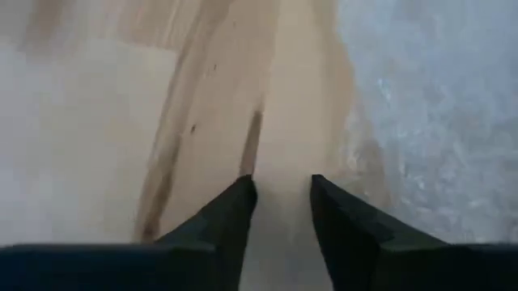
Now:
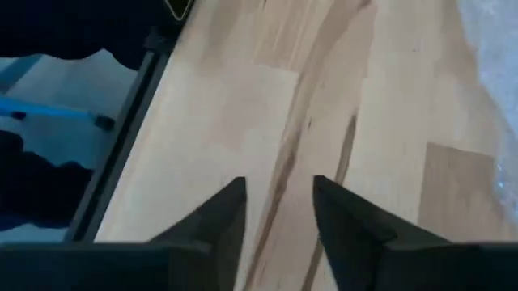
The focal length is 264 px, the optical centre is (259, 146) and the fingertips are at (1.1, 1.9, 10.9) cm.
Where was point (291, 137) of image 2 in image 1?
[168, 147]
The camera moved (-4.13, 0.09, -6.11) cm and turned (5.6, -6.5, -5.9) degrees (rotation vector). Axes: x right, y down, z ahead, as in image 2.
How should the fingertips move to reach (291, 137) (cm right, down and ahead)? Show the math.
Match in image 1: (168, 147)
Lens distortion: small
Corrected for the turn = (168, 147) rotated by (-5.6, 6.5, 5.9) degrees = (199, 165)
Shift in x = 199 − 291 = -92 px
Pixels from centre = 199 − 259 = -60 px
Depth = (focal length × move right − pixels from centre × move ahead) ÷ shift = (264 × (-4.13) − (-60) × (-6.11)) ÷ (-92) = (-1090.32 − 366.6) ÷ (-92) = -1456.92 ÷ (-92) = 15.8 cm
Right of the camera = (x − centre x) × depth ÷ focal length = (291 − 259) × 15.8 ÷ 264 = 1.9 cm
Down from the camera = (y − centre y) × depth ÷ focal length = (137 − 146) × 15.8 ÷ 264 = -0.5 cm
Offset = (right, down, depth) − fingertips = (1.9, -0.5, 15.8) − (1.1, 1.9, 10.9) = (0.8, -2.4, 4.9) cm
Would closing now pinch that exact spot? no
